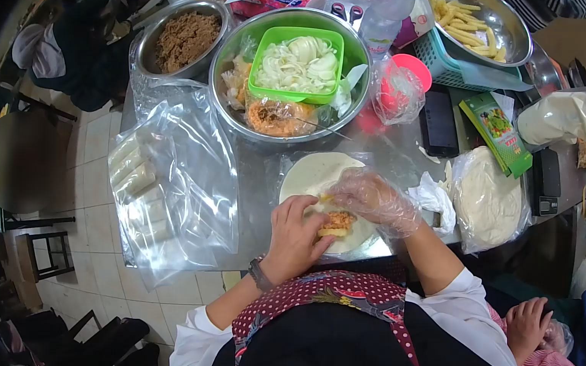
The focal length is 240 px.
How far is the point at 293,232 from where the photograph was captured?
0.328 m

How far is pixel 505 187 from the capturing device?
34.0cm

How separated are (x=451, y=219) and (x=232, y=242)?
1.280 ft

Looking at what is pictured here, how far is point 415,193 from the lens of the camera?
375 mm

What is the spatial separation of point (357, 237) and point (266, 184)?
0.177 metres

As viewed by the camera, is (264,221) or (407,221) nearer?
(407,221)

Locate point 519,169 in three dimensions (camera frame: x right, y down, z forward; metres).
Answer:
(0.452, -0.034, 0.305)

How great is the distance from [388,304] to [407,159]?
268 millimetres

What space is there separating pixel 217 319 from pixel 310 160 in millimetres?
301

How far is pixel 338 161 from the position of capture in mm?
392

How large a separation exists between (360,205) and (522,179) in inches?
17.20

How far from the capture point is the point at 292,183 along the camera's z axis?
0.393 metres

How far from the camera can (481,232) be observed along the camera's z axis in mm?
340

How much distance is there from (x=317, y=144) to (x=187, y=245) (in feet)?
0.938

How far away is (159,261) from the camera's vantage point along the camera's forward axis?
1.203 feet

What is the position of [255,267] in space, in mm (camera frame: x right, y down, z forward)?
(-61, 130, 343)

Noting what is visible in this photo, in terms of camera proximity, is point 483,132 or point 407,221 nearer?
point 407,221

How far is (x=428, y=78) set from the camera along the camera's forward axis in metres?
0.296

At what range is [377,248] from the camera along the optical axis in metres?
0.373

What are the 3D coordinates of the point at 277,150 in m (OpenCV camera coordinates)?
(-0.027, -0.055, 0.400)
